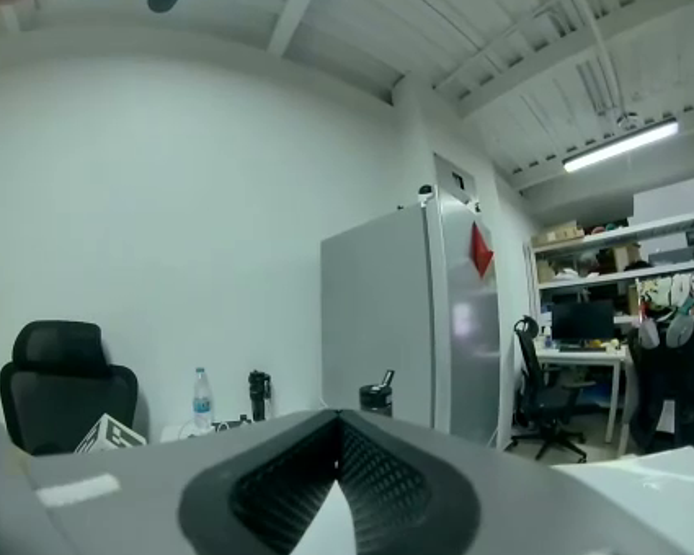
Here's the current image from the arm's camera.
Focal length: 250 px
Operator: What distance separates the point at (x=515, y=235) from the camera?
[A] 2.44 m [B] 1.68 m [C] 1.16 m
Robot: A
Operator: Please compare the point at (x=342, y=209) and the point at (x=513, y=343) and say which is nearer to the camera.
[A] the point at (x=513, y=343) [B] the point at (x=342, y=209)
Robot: B
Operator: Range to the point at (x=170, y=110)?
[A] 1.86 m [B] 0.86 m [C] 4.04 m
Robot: B
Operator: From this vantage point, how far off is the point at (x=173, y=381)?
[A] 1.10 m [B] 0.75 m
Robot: B
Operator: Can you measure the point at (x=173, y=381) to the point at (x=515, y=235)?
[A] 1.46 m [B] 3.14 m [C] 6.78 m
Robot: B
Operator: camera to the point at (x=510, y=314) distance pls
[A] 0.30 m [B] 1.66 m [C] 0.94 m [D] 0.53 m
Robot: B
